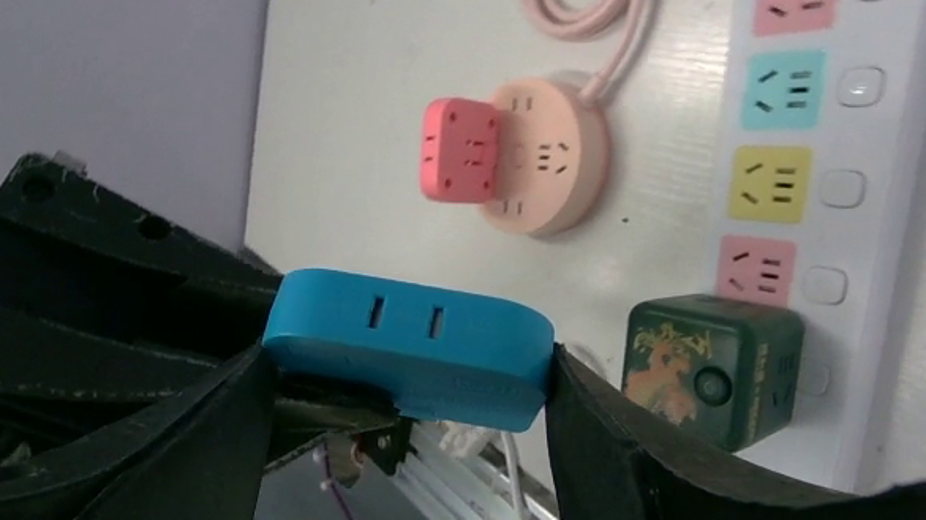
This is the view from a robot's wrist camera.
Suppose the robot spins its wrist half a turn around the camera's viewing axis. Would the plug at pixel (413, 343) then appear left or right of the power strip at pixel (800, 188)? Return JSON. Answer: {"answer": "right"}
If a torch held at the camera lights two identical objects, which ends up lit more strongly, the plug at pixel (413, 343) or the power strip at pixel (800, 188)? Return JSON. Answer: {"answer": "the plug"}
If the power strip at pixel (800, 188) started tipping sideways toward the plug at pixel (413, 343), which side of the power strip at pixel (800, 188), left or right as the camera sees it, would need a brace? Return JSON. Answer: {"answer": "left"}
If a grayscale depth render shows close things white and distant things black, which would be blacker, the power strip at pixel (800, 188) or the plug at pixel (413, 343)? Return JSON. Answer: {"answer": "the power strip"}
